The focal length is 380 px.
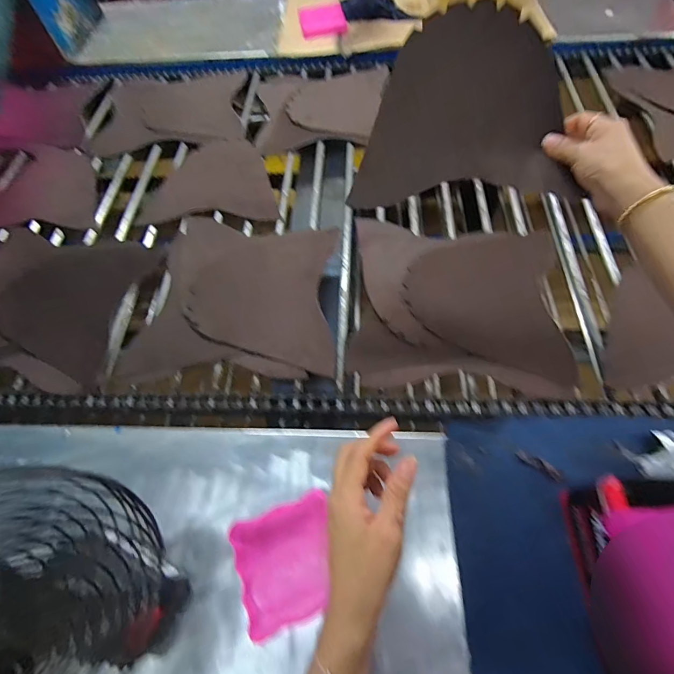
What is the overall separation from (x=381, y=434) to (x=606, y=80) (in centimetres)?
94.8

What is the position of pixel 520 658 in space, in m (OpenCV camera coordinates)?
(0.165, 0.290, 0.339)

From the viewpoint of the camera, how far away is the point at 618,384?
47.8cm

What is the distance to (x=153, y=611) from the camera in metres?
0.32

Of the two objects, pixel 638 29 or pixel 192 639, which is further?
pixel 638 29

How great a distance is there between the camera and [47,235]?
2.191ft

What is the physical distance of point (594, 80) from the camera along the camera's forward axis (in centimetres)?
79.6

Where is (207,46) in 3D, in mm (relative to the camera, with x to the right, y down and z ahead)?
(-319, -718, 928)

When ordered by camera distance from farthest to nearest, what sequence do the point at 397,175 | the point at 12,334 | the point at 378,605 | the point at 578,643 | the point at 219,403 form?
the point at 12,334
the point at 219,403
the point at 397,175
the point at 578,643
the point at 378,605

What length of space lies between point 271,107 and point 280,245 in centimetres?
38.5

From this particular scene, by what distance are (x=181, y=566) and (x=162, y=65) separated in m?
1.07

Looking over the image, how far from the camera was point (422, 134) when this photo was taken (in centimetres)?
44.9

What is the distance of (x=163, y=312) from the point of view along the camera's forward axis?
557 millimetres

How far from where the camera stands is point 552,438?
43.0 cm

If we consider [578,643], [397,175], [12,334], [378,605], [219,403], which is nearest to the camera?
[378,605]

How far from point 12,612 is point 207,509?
19.8 cm

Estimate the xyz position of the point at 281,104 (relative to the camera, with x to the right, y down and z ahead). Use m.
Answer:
(-0.115, -0.485, 0.784)

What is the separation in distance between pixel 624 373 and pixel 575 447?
0.14 metres

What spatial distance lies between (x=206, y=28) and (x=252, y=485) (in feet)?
3.68

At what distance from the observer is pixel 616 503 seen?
0.32 m

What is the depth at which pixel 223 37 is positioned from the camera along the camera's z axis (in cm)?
93.8

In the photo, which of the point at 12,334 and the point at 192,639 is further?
the point at 12,334

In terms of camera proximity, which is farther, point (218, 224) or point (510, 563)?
point (218, 224)
